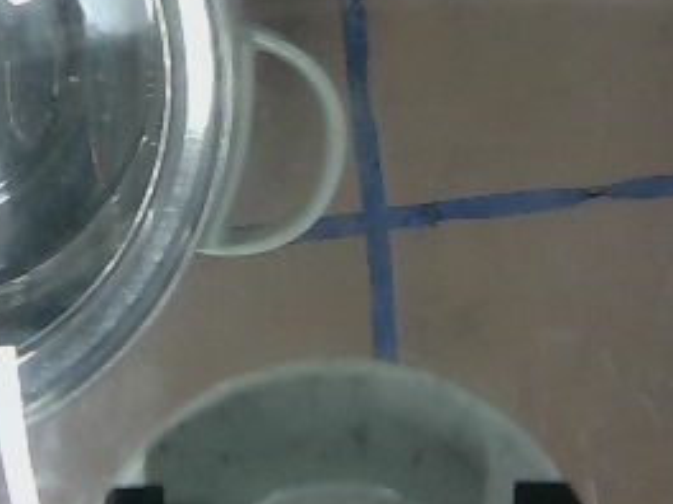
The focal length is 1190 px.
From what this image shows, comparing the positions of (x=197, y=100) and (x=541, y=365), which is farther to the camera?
(x=541, y=365)

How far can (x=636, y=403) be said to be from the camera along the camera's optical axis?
1.734 feet

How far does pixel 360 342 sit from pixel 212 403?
0.352 m

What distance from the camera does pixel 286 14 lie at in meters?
0.440

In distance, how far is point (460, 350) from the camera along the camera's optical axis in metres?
0.513

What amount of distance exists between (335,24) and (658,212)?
160mm

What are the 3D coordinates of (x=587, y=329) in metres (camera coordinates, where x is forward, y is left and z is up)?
(0.515, -0.105, -0.032)

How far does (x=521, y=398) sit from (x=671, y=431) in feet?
0.229

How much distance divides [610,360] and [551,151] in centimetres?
9.5

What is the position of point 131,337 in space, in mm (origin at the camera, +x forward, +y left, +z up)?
(348, 60, -25)

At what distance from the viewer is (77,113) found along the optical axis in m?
0.351

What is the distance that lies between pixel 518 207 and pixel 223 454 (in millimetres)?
357

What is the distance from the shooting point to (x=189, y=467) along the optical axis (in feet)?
0.508

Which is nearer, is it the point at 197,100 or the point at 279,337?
the point at 197,100

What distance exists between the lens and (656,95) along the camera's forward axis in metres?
0.486

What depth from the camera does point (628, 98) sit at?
48.7 cm

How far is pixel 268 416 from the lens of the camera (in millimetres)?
156

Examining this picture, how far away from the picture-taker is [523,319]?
51.1 centimetres

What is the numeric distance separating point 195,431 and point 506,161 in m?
0.352

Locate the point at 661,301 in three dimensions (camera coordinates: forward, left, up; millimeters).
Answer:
(514, -136, -20)
